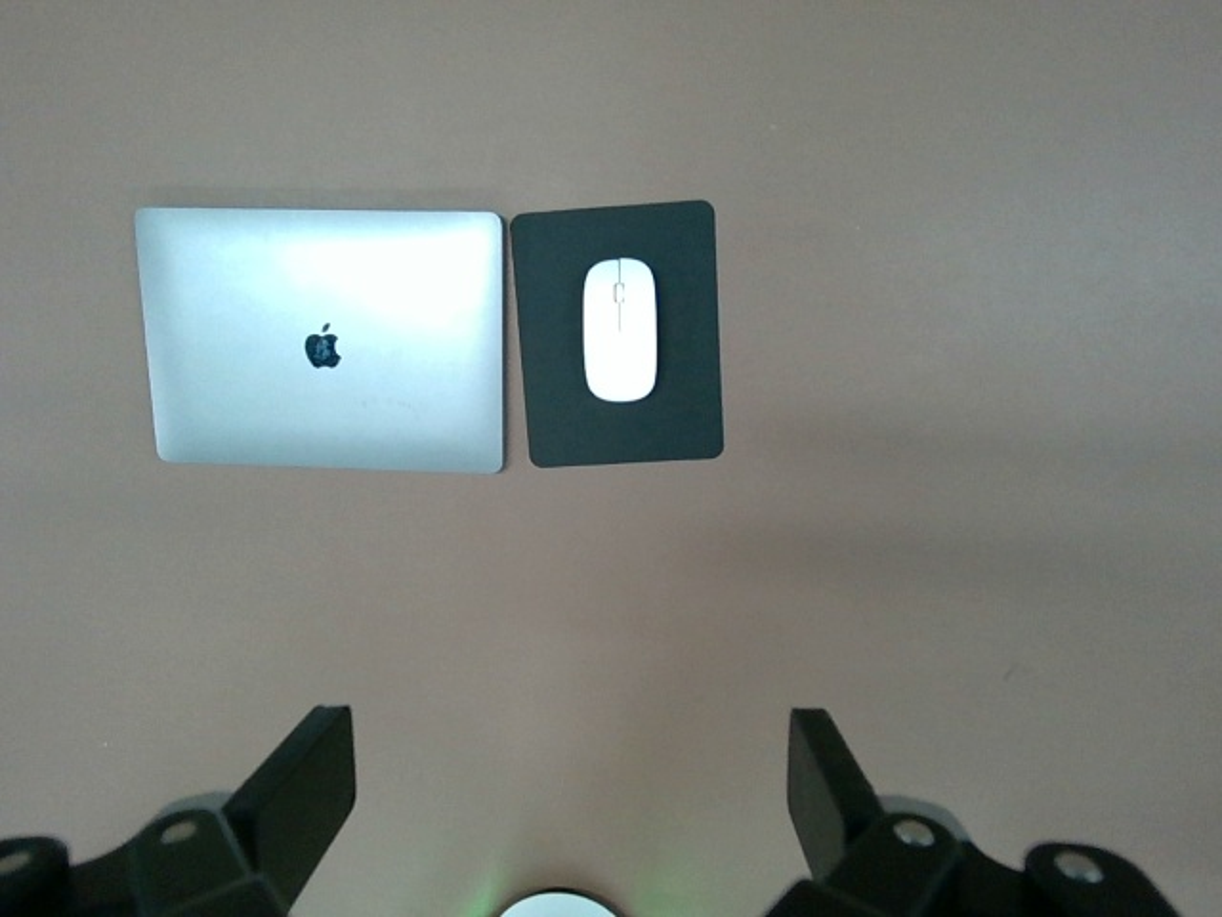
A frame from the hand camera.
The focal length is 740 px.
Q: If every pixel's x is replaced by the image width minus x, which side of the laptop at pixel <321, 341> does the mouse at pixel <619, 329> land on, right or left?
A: left
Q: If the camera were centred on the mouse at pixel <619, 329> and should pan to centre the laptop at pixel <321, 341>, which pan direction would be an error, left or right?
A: right
